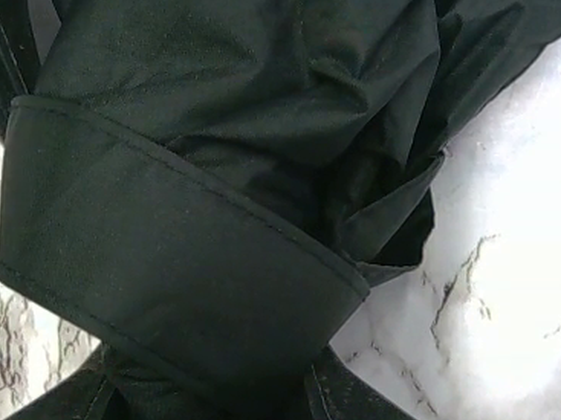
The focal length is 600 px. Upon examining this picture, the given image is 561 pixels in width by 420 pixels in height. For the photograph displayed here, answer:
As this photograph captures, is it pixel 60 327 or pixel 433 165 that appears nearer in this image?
pixel 433 165

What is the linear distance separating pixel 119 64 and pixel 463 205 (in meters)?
0.087

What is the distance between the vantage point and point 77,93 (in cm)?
9.8

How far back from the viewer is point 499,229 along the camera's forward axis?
144 millimetres

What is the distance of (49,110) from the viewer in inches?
3.83

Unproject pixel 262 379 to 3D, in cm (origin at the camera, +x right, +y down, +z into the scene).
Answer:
(-0.3, 3.0, 10.3)

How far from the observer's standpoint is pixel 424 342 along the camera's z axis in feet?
0.490

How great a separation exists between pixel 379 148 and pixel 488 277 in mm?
55

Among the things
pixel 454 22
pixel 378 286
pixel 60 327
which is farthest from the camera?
pixel 60 327

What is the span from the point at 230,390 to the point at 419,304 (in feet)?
0.214

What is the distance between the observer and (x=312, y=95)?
9.8 cm

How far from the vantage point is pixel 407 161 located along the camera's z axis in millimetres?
120

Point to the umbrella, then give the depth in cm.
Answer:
(211, 118), 9.5 cm

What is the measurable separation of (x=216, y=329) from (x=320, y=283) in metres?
0.019

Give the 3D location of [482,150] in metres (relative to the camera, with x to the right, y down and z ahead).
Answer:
(0.047, -0.014, 0.144)

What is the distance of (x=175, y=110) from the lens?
0.311ft

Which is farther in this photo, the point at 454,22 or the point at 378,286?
the point at 378,286

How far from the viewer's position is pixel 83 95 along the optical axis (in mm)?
98
